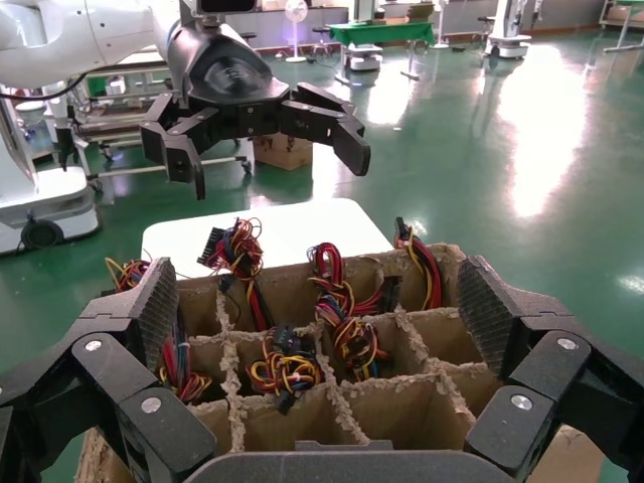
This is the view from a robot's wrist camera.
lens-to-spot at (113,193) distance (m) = 2.81
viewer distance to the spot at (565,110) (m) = 4.38
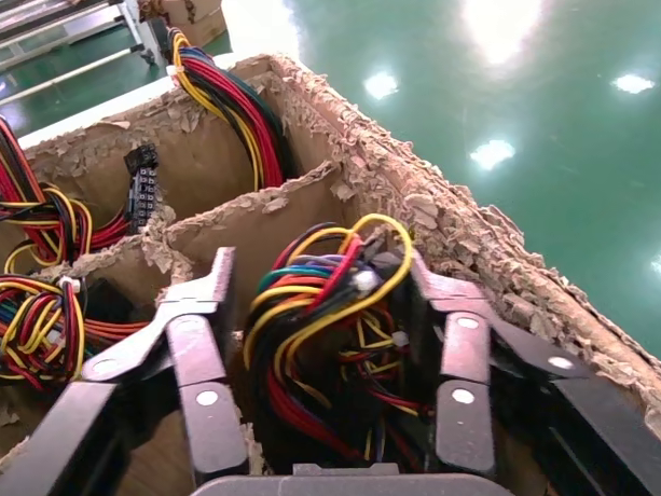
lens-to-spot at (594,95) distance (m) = 1.82
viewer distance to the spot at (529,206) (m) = 1.50
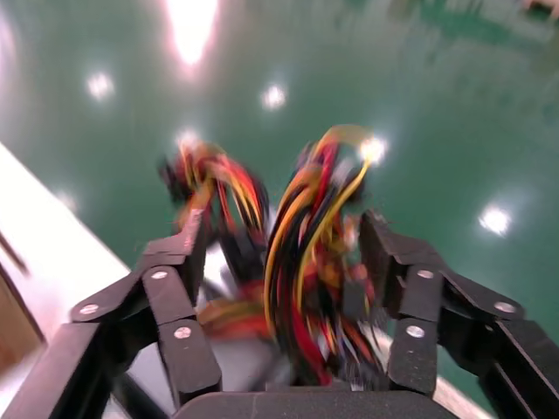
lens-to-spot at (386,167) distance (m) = 2.14
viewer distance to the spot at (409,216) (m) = 1.90
